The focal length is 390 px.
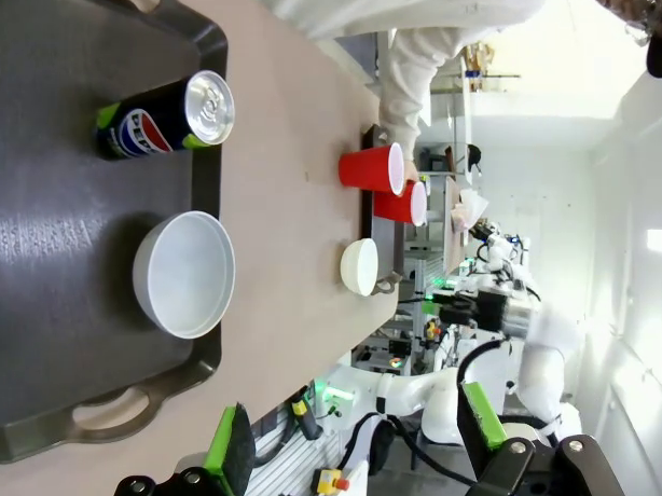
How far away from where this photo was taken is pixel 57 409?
9.61 inches

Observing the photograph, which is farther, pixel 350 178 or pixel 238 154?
pixel 350 178

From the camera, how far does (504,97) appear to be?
354.2cm

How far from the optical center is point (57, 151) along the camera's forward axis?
24.4 cm

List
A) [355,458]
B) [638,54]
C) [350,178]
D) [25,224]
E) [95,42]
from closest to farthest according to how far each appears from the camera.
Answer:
[25,224], [95,42], [350,178], [355,458], [638,54]

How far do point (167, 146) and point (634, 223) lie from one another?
3.796m

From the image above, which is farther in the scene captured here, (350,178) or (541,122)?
(541,122)

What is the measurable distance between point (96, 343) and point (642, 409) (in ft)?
11.081

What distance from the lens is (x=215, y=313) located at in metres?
0.372

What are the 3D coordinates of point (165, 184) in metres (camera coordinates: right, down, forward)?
(-0.162, -0.062, 0.357)

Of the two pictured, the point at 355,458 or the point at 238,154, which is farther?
the point at 355,458

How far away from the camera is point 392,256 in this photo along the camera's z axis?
3.599 ft

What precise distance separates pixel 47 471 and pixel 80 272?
177 millimetres

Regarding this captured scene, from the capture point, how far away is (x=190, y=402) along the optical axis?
39.6 centimetres

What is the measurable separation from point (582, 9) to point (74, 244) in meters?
4.533

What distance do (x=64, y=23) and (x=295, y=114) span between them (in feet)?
1.288

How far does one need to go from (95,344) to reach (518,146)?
4.758 metres

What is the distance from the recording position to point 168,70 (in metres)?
0.343

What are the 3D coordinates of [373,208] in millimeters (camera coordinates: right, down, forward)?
(94, -87, 859)

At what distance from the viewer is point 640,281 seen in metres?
2.553

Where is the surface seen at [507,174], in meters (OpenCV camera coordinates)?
(2.077, -0.877, 4.244)

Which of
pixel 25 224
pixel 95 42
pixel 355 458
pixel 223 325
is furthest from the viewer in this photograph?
pixel 355 458

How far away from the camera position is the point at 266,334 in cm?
54.1
